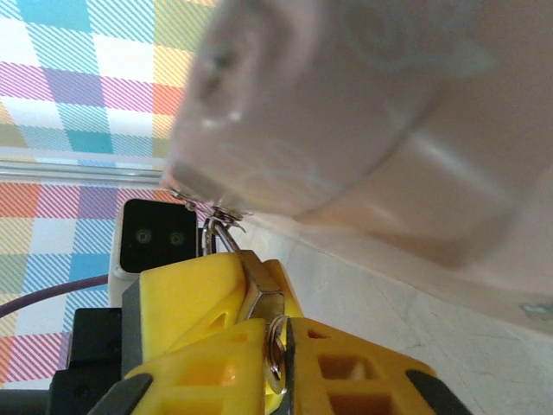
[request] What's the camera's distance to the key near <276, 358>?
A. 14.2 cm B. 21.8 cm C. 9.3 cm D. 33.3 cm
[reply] C
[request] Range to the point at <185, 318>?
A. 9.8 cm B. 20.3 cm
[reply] A
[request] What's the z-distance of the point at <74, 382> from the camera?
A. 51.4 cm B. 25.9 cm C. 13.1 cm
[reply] C
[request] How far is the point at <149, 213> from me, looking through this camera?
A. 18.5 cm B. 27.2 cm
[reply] A
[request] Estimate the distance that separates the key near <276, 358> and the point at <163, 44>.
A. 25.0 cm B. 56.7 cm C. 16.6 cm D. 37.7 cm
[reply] B
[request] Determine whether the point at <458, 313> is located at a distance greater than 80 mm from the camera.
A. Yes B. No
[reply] A
